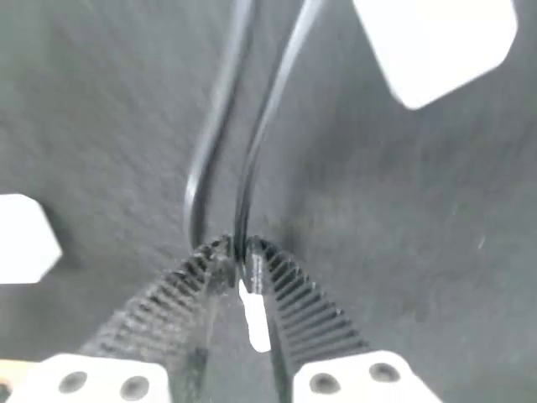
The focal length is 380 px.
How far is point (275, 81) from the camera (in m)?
0.13
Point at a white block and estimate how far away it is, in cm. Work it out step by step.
Location: (30, 249)
Endpoints: (31, 198), (31, 283)
Size in the image = 283 − 198 = 85 px
Actual size ≈ 3.5 cm
Distance = focal length × actual size / size in the image = 380 × 3.5 / 85 = 15.6 cm
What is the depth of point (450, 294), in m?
0.17
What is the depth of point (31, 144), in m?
0.14
